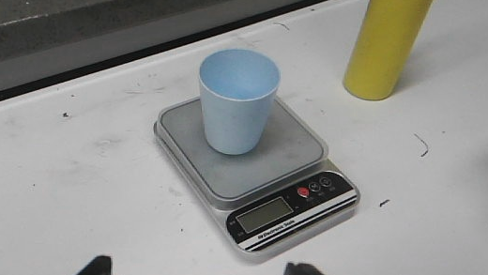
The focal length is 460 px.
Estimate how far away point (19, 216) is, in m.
0.456
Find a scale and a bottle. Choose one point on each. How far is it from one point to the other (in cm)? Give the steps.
Scale: at (273, 196), depth ≈ 45.5 cm
Bottle: at (398, 7), depth ≈ 49.0 cm
Gap across the image ≈ 24.1 cm
Depth gap = 49.0 - 45.5 = 3.5 cm
Total distance = √(gap across the image² + depth gap²) = √(24.1² + 3.5²) = 24.4 cm
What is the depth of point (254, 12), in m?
0.693
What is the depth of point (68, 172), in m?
0.495
